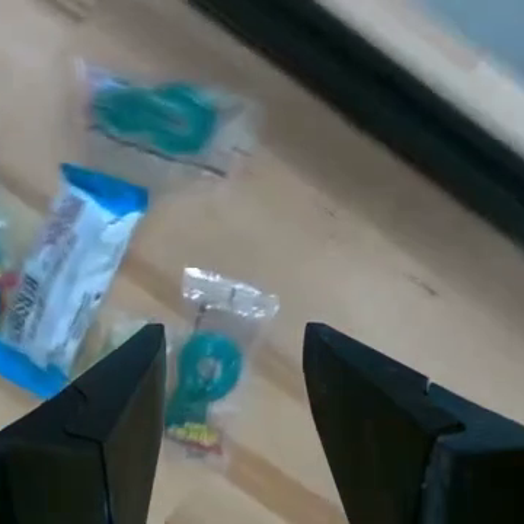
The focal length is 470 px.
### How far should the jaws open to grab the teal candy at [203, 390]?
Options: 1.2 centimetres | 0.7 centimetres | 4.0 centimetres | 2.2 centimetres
2.2 centimetres

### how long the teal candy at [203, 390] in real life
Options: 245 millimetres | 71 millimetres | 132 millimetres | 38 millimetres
38 millimetres

